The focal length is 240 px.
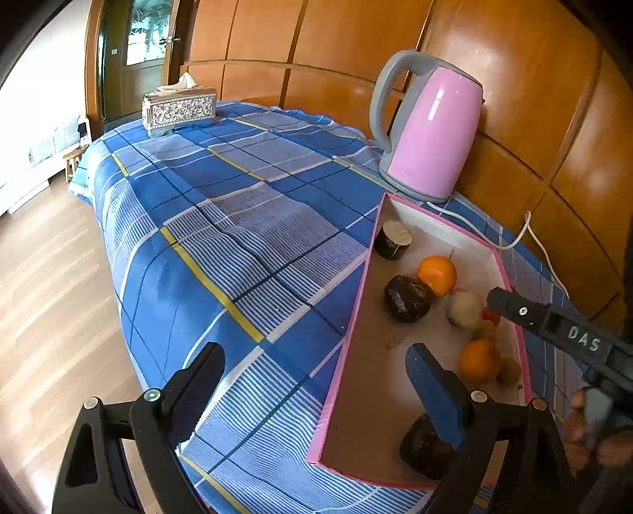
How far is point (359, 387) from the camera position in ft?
0.503

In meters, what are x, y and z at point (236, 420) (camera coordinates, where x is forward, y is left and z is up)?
(0.138, 0.053, -0.098)

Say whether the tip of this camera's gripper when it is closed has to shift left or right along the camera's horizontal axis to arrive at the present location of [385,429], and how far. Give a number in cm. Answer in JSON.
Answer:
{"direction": "right", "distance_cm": 4.8}

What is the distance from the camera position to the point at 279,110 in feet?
2.015

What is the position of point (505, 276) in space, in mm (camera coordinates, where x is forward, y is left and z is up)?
(239, -242, -1)

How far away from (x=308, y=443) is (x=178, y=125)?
599mm

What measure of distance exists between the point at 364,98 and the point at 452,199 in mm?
347

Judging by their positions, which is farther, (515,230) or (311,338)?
(515,230)

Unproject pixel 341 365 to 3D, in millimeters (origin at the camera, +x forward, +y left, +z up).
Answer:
(134, -15, -52)

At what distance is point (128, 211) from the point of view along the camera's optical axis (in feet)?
0.747

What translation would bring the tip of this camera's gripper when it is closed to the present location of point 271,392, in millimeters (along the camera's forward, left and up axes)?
(15, 28, -42)

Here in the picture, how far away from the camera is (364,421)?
0.451ft

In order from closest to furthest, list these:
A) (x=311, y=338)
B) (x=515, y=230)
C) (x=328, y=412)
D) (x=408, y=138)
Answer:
(x=328, y=412)
(x=311, y=338)
(x=408, y=138)
(x=515, y=230)

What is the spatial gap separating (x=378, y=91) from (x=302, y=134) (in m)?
0.245

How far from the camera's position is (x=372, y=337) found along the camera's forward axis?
0.182 metres

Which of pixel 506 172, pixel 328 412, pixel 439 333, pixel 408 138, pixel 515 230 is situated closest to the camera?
pixel 328 412

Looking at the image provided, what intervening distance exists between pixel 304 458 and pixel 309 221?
227 millimetres

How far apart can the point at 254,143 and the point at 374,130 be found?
225mm

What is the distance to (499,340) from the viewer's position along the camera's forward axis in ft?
0.658

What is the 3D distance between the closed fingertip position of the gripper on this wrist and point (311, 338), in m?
0.042

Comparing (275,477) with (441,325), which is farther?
(441,325)

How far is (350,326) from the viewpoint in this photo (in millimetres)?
157

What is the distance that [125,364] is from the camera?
1.774 ft

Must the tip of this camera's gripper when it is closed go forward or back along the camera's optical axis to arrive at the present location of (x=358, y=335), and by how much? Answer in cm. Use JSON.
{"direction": "forward", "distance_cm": 5.0}

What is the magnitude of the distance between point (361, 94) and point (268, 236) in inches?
20.85

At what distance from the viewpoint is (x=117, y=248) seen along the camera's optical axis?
21.6 cm

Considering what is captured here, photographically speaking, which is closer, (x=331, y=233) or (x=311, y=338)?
(x=311, y=338)
